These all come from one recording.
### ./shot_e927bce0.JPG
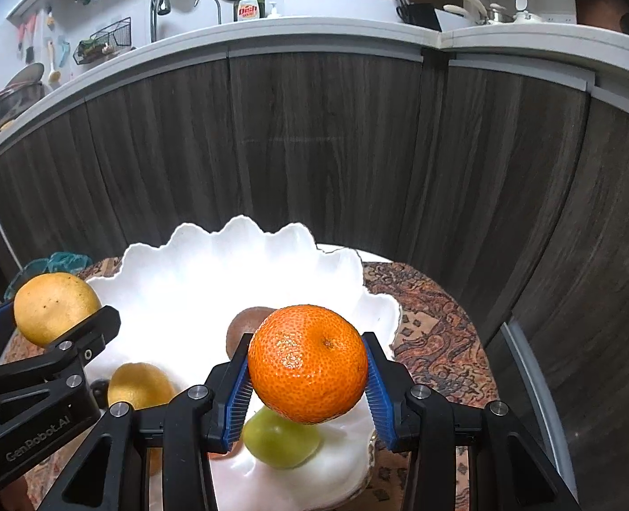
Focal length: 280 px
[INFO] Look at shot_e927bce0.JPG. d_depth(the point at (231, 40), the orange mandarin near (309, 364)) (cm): 32
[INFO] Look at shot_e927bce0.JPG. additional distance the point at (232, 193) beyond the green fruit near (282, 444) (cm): 49
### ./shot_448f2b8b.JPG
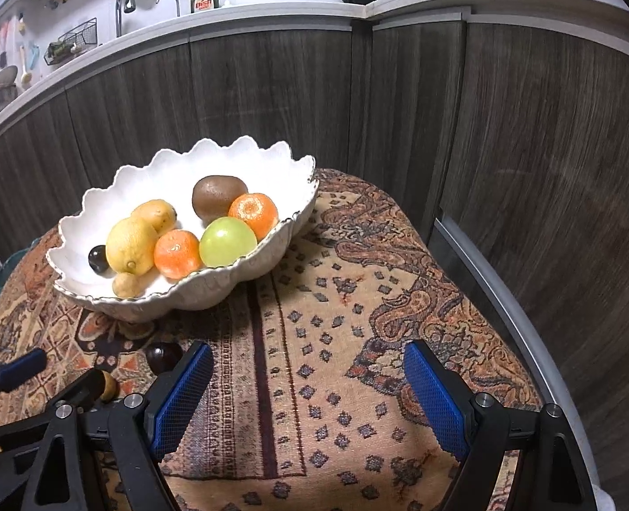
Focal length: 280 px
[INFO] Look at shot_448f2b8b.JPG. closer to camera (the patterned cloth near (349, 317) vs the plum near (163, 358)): plum
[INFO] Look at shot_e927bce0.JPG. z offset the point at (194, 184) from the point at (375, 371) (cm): 52
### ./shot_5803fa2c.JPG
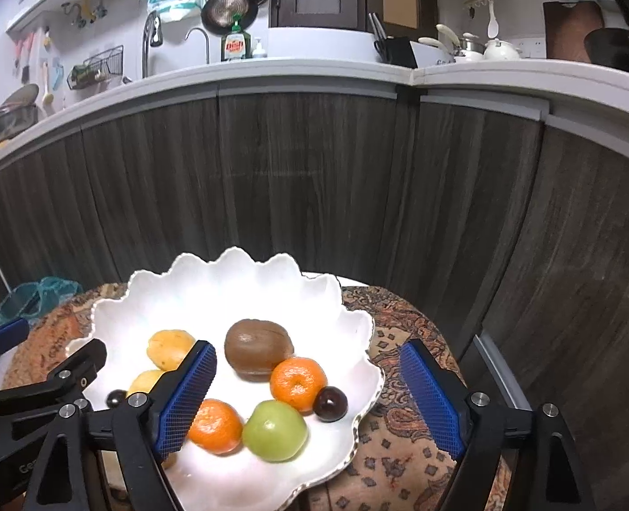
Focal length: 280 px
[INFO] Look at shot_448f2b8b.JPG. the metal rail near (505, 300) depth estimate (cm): 29
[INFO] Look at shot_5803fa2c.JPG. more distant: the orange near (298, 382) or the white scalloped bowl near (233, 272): white scalloped bowl
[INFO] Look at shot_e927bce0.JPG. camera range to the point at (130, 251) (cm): 24
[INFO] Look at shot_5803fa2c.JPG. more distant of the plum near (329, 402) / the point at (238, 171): point at (238, 171)
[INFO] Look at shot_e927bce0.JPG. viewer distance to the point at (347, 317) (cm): 22
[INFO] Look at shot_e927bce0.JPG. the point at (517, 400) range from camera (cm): 27
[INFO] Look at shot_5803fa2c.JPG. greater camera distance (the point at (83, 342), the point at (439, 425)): point at (83, 342)
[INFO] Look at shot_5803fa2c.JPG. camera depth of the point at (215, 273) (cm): 31
